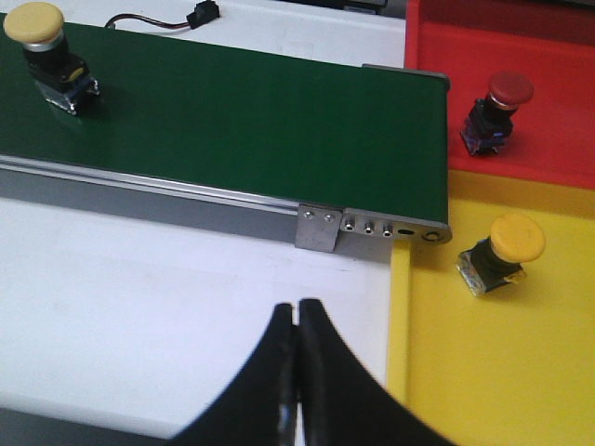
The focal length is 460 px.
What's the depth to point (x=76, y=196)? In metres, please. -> roughly 0.413 m
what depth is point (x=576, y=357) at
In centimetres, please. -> roughly 35.7 cm
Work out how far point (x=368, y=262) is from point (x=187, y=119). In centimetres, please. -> roughly 19.3 cm
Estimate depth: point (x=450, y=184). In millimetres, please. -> roughly 419 mm
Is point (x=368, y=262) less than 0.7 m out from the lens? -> yes
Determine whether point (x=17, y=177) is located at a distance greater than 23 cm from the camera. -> yes
